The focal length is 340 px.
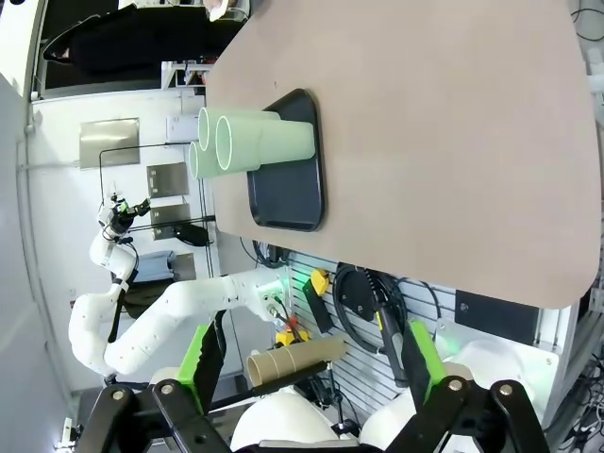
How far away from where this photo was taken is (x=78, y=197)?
363.7 centimetres

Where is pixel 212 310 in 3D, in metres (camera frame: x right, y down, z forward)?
(-0.282, 0.229, 1.030)

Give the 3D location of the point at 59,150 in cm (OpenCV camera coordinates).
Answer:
(-306.4, -109.8, 345.4)

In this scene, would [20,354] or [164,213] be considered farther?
[164,213]

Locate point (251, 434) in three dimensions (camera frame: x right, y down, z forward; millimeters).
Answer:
(-57, 218, 334)

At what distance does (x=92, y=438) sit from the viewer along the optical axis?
0.07 meters

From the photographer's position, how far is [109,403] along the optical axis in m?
0.08

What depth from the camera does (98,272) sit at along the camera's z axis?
3.84m

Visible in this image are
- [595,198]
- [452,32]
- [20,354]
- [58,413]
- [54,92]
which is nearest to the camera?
[595,198]

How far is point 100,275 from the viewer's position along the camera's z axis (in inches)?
151.68

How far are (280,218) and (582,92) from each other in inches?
24.26

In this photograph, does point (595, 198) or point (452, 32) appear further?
point (452, 32)

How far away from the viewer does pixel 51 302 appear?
11.593 feet

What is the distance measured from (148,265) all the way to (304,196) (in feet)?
13.10

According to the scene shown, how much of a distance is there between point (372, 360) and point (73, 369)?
4.69m

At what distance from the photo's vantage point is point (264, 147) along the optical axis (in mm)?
525

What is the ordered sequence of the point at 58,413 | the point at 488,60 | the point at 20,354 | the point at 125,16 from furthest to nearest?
the point at 58,413
the point at 20,354
the point at 125,16
the point at 488,60

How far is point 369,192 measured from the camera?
18.99 inches

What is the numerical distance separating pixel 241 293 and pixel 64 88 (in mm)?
4293

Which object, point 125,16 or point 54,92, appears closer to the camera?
point 125,16

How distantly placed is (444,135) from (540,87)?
0.13 meters

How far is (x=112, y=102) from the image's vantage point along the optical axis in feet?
12.22

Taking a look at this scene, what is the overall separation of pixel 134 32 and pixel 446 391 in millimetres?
2544
